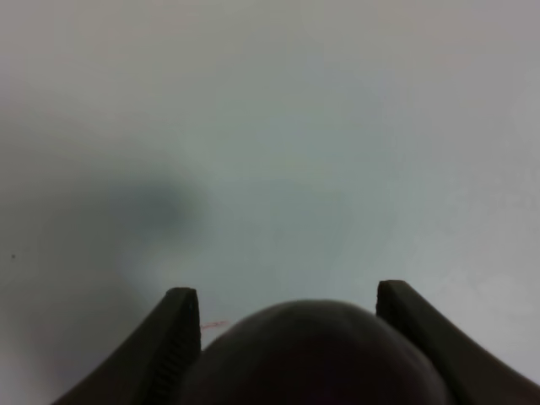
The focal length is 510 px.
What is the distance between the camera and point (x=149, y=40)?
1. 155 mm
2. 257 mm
1.
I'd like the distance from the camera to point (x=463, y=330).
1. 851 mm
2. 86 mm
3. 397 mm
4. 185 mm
4.
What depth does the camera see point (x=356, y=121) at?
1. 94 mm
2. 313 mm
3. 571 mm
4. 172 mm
4.
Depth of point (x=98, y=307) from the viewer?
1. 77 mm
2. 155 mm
2.
